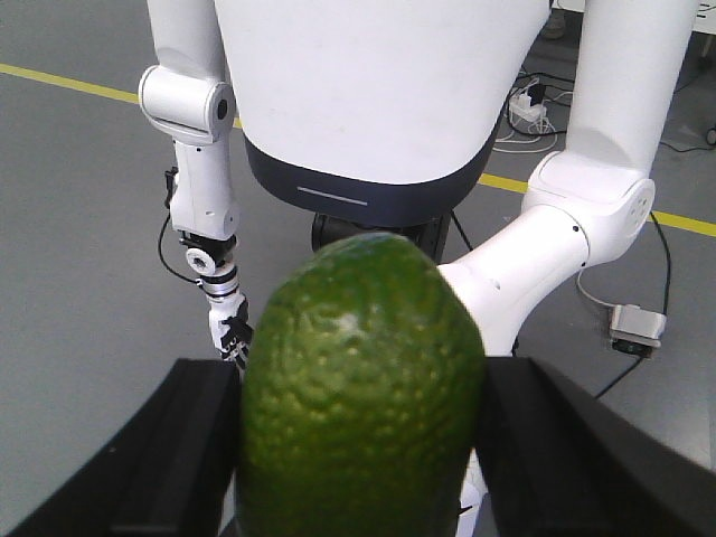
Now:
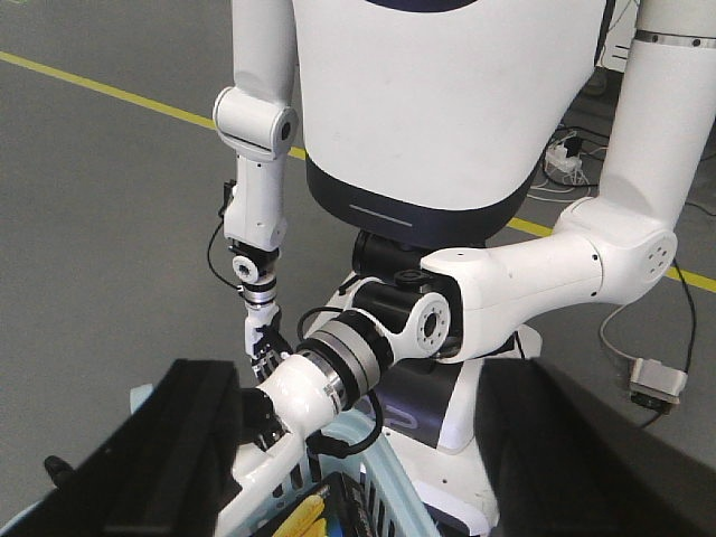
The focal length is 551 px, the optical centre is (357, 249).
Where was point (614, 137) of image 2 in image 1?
[580, 84]
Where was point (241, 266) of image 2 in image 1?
[195, 259]
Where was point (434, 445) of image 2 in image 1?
hidden
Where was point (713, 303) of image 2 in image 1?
[686, 241]
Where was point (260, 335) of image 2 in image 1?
[226, 327]
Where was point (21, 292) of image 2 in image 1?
out of view
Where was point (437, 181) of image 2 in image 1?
[390, 154]
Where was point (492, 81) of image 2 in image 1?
[438, 34]
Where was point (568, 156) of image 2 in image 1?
[532, 104]
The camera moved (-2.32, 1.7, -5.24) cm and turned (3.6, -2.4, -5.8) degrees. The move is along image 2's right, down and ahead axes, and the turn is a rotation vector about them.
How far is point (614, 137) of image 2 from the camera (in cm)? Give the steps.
Match in image 1: (580, 84)
Lens distortion: small
Corrected for the turn = (580, 84) rotated by (-3.6, 2.4, 5.8) degrees = (618, 143)
Shift in y = 143 - 137 = 6 px, too small to triangulate
Depth by eye ≈ 52.2 cm
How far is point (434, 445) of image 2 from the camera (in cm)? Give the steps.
Match in image 1: hidden, so can't triangulate
Depth by eye ≈ 93.1 cm
